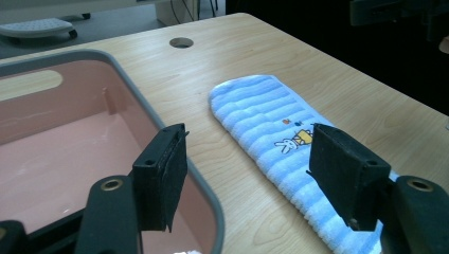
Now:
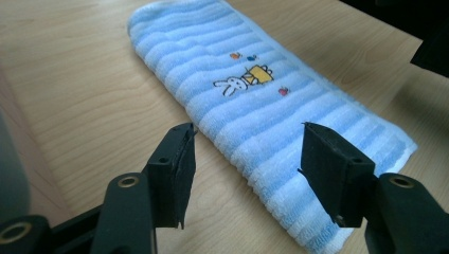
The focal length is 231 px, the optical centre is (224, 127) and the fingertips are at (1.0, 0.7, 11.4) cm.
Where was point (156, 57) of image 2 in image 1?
[232, 122]
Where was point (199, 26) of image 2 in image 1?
[257, 97]
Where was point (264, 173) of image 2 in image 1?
[316, 210]
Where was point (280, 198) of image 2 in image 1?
[328, 228]
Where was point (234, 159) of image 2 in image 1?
[294, 199]
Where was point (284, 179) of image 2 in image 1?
[330, 215]
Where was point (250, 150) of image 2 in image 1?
[306, 194]
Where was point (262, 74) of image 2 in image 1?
[306, 137]
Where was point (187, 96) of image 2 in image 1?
[258, 153]
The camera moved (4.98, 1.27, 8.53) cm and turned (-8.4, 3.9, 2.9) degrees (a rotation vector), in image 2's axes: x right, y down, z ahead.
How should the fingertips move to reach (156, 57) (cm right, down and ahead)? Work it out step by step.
In image 1: (232, 122)
Lens distortion: small
Without the rotation = (232, 122) rotated by (8.4, -3.9, -2.9) degrees = (215, 88)
Parallax in x = 215 - 156 = 59 px
Pixels from centre = 215 - 224 = -9 px
Depth = (focal length · move right - pixels from centre · move ahead) / parallax = (231 · 4.98 - (-9) · 8.53) / 59 = (1150.38 - (-76.77)) / 59 = 1227.15 / 59 = 20.8 cm
Right of the camera = (x - centre x) · depth / focal length = (156 - 224) · 20.8 / 231 = -6.1 cm
Down from the camera = (y - centre y) · depth / focal length = (57 - 127) · 20.8 / 231 = -6.3 cm
Offset = (right, down, depth) - fingertips = (-6.1, -6.3, 20.8) - (1.0, 0.7, 11.4) = (-7.1, -7.0, 9.4) cm
Would the fingertips close on that exact spot? no
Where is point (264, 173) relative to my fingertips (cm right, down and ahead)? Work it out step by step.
In image 1: (316, 210)
Lens distortion: small
Without the rotation = (316, 210) rotated by (8.4, -3.9, -2.9) degrees = (298, 168)
Parallax in x = 298 - 264 = 34 px
Pixels from centre = 298 - 224 = 74 px
Depth = (focal length · move right - pixels from centre · move ahead) / parallax = (231 · 4.98 - 74 · 8.53) / 34 = (1150.38 - 631.22) / 34 = 519.16 / 34 = 15.3 cm
Right of the camera = (x - centre x) · depth / focal length = (264 - 224) · 15.3 / 231 = 2.6 cm
Down from the camera = (y - centre y) · depth / focal length = (173 - 127) · 15.3 / 231 = 3.0 cm
Offset = (right, down, depth) - fingertips = (2.6, 3.0, 15.3) - (1.0, 0.7, 11.4) = (1.6, 2.3, 3.9) cm
Would the fingertips close on that exact spot? no
